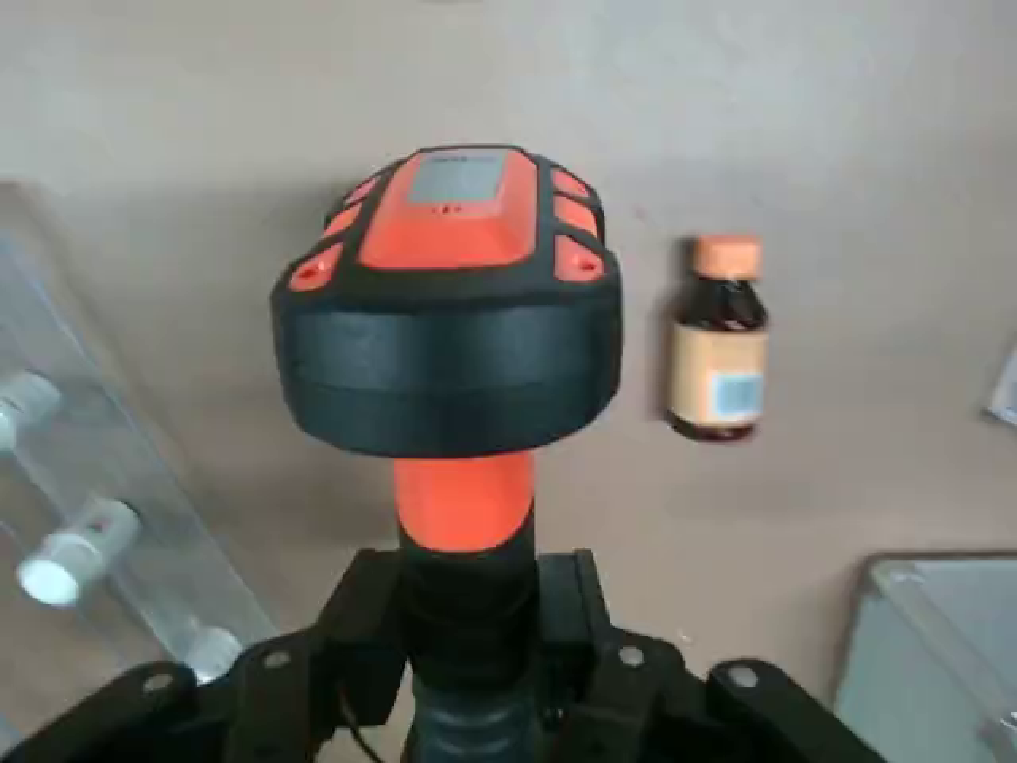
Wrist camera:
**How wide is the amber-brown bottle at (719, 329), for grasping purposes? [centimetres] Use a full sentence.**
The physical width of the amber-brown bottle at (719, 329) comes out to 4.3 centimetres.

**Give me the longest visible dimension of the amber-brown bottle at (719, 329). [centimetres] Use a full sentence.**
The real-world length of the amber-brown bottle at (719, 329) comes to approximately 10.0 centimetres.

**In the real world, how wide is the white bottle at (75, 557)? [centimetres] Use a full sentence.**
The breadth of the white bottle at (75, 557) is about 3.3 centimetres.

